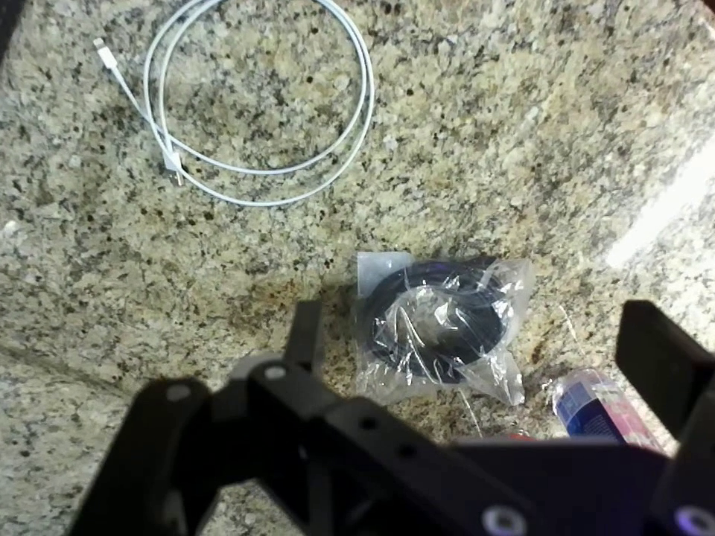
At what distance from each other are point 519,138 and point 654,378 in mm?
329

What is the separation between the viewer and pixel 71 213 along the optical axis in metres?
0.435

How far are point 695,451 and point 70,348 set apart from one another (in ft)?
1.477

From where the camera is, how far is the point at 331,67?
39.6cm

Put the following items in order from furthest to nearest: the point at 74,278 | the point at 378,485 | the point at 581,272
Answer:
the point at 581,272
the point at 74,278
the point at 378,485

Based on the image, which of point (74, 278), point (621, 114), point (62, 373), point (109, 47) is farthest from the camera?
point (74, 278)

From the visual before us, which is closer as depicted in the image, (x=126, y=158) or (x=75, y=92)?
(x=75, y=92)

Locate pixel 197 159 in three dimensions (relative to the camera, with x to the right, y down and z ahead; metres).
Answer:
(-0.122, -0.083, 0.422)

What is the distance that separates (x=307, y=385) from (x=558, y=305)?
1.507 feet

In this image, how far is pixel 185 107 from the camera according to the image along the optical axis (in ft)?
1.318

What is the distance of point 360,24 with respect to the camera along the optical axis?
15.07 inches

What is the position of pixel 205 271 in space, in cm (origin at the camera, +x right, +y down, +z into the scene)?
(-13.0, 0.3, 47.2)

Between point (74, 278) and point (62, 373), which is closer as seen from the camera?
point (62, 373)

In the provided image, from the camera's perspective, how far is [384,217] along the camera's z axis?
0.460 m

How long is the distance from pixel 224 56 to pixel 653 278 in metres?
0.430

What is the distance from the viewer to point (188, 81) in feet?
1.287

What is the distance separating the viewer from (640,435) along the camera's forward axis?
0.501 m

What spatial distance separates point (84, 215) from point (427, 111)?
0.281m

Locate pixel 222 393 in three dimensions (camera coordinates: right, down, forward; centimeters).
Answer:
(-2.9, 2.7, 11.9)

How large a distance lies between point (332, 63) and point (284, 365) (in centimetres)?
32.2

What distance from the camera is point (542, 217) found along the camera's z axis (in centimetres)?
47.3

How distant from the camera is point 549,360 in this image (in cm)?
55.9

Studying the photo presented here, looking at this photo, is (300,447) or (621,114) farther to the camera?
(621,114)
